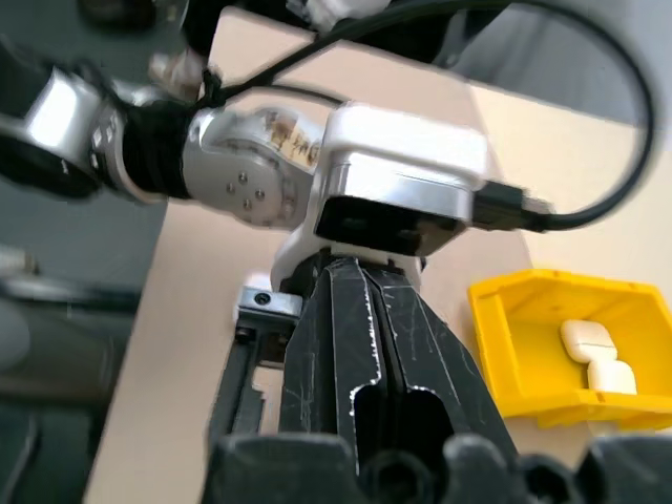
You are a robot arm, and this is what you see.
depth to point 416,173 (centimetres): 10.9
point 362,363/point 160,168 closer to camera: point 362,363
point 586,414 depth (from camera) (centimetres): 30.6
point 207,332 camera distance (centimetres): 30.5
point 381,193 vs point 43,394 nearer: point 381,193
